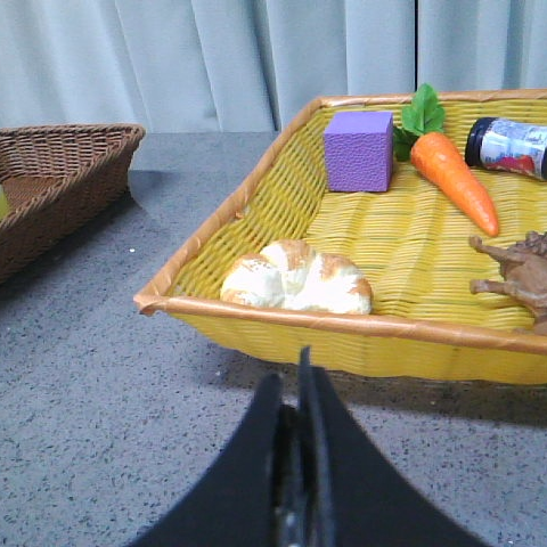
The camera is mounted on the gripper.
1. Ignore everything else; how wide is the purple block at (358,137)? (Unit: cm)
Probably around 6.2 cm.
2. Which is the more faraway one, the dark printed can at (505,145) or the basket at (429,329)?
I'd go with the dark printed can.
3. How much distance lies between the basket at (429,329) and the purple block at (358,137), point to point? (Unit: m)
About 0.281 m.
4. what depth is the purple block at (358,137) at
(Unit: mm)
The purple block at (358,137) sits about 517 mm away.
